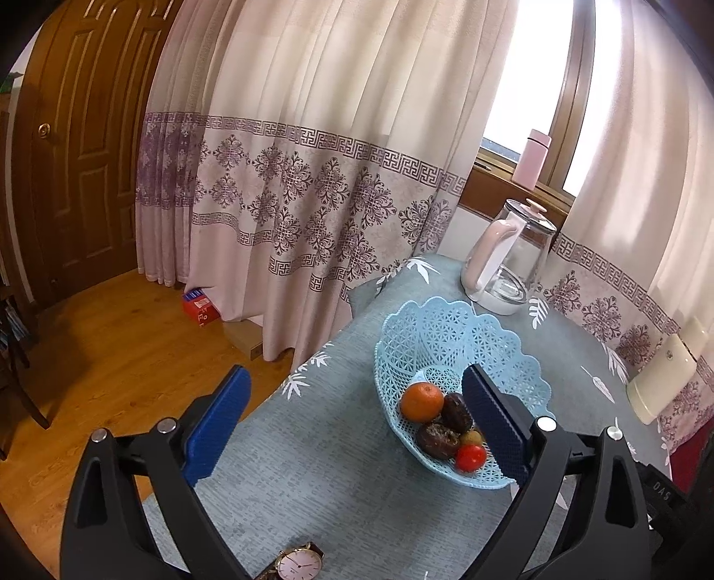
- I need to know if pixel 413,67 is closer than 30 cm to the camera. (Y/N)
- N
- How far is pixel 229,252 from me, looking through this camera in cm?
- About 102.5 cm
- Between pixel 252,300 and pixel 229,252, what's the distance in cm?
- About 22.0 cm
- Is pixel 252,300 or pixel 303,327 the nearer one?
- Pixel 303,327
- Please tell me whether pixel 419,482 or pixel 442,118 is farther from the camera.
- Pixel 442,118
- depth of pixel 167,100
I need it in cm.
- About 74.7 cm
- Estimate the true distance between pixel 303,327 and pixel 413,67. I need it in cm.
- About 84.7 cm
